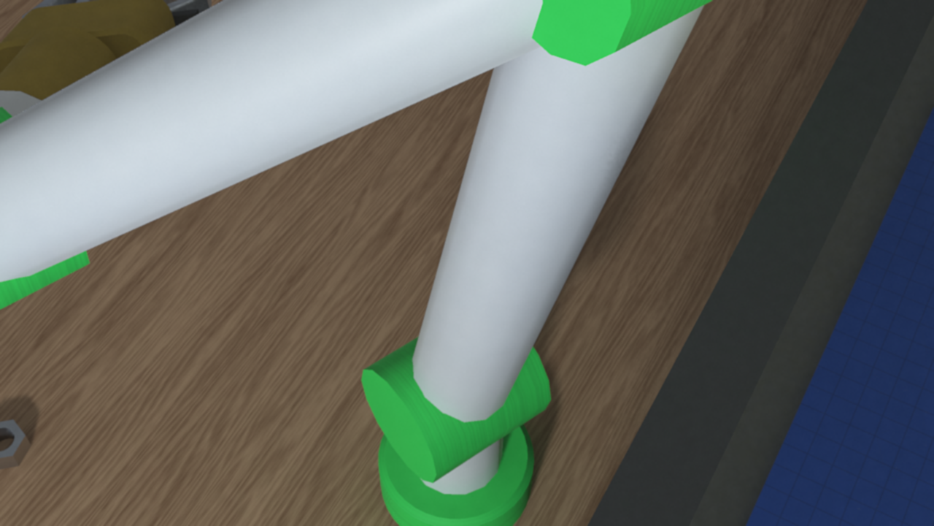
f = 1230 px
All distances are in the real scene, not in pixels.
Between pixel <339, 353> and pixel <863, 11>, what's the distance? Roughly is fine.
Close to 493 mm.
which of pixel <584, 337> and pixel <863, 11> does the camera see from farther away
Pixel <584, 337> is deeper.
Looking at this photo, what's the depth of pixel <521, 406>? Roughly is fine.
Pixel <521, 406> sits about 650 mm away.
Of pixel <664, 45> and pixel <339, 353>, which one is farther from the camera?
I think pixel <339, 353>.
